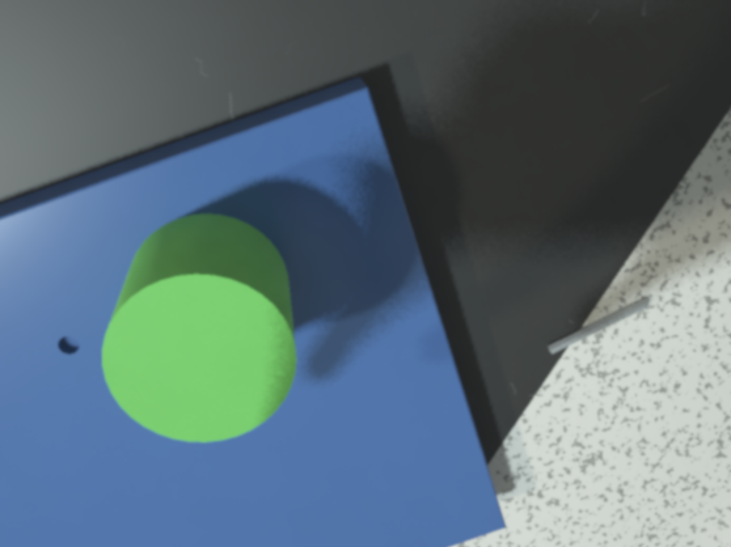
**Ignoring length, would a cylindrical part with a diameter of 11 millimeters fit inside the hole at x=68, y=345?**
Nope.

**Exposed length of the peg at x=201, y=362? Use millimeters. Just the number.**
41

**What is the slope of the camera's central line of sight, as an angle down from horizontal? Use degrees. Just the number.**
67

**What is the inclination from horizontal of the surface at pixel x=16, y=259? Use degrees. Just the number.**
0

